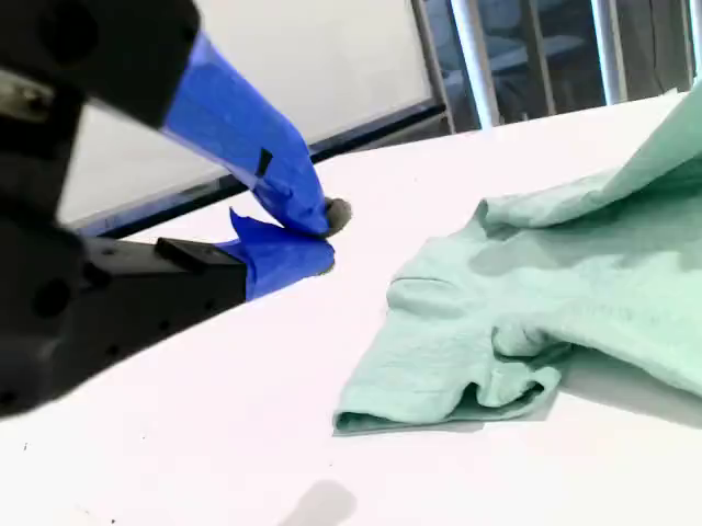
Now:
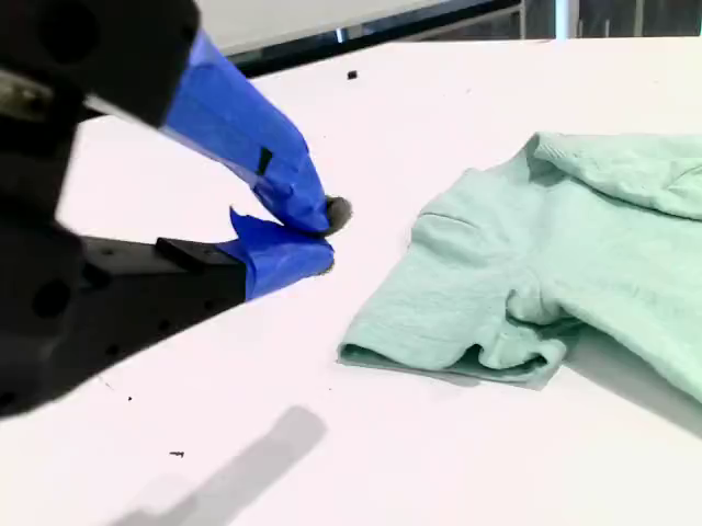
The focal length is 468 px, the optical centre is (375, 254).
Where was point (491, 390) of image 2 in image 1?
[498, 429]
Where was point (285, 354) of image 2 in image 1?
[277, 440]
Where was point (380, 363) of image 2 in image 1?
[377, 427]
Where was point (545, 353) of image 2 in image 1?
[541, 379]
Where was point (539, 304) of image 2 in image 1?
[522, 335]
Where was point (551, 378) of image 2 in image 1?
[552, 406]
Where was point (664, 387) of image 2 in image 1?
[664, 393]
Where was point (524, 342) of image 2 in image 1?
[518, 374]
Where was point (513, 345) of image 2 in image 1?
[508, 379]
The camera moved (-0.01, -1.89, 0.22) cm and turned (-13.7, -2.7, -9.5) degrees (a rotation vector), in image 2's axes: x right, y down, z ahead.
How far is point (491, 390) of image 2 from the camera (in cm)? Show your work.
Same point in image 1: (498, 429)
Lens distortion: too large to triangulate
Estimated depth ≈ 15.6 cm
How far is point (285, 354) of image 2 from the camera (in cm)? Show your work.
Same point in image 1: (277, 440)
Lens distortion: too large to triangulate
Estimated depth ≈ 19.3 cm
